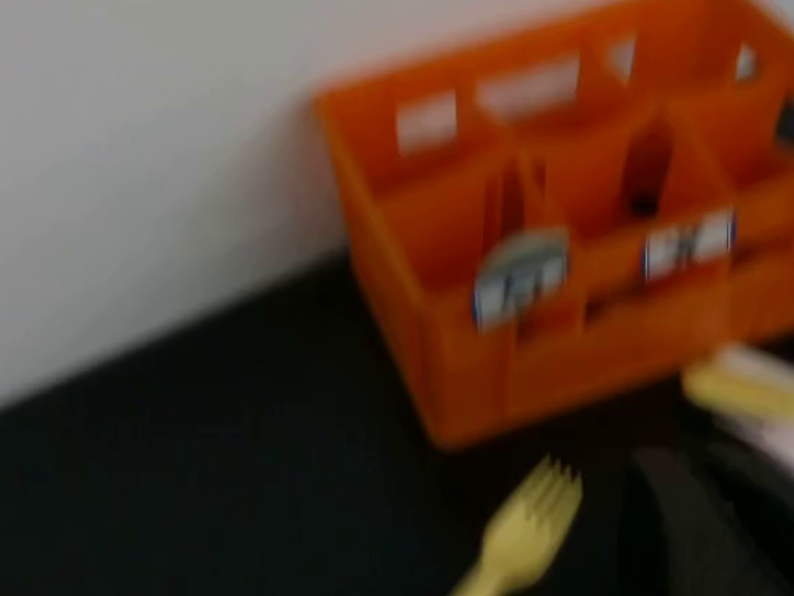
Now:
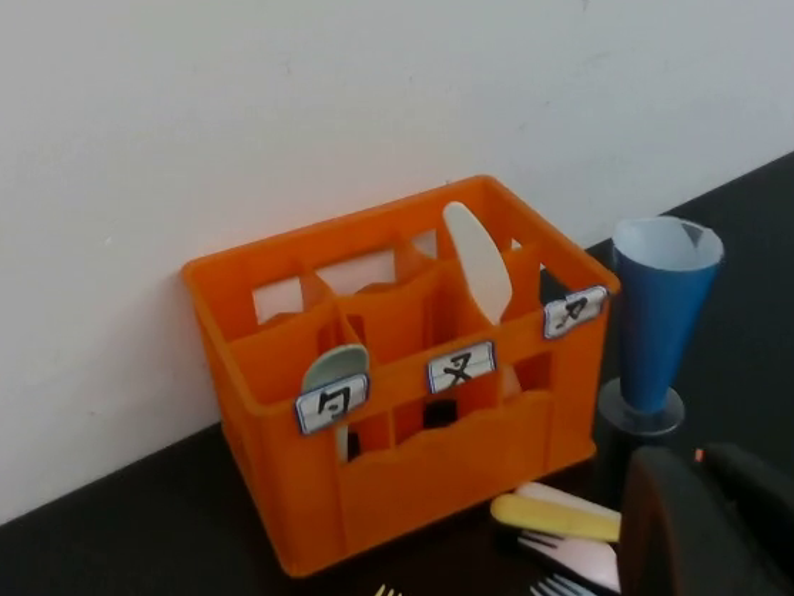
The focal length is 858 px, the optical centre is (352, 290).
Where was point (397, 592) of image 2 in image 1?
[563, 465]
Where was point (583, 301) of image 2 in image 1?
out of view
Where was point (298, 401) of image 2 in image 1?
[477, 295]
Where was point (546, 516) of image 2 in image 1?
[749, 392]
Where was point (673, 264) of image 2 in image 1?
out of view
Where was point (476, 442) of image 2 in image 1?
[678, 311]
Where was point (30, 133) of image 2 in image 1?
out of view
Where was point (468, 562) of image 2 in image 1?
[648, 441]
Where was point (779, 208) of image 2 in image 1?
out of view
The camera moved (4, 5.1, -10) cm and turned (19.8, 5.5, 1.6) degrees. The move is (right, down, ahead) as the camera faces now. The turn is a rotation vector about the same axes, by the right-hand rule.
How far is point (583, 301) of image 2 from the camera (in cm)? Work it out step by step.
Match in image 1: out of view, so can't triangulate
Estimated depth ≈ 42.9 cm
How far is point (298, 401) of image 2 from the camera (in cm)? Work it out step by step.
Match in image 1: (477, 295)
Lens distortion: small
Without the rotation = (477, 295) rotated by (-19.8, -5.5, -1.6) degrees = (403, 601)
Disparity in y = 601 - 401 = 200 px
Pixels from centre = 601 - 290 = 311 px
Depth = (focal length · move down - pixels from centre · move ahead) / disparity = (858 · 5.1 - 311 · (-10)) / 200 = (4375.8 - (-3110)) / 200 = 7485.8 / 200 = 37.4 cm
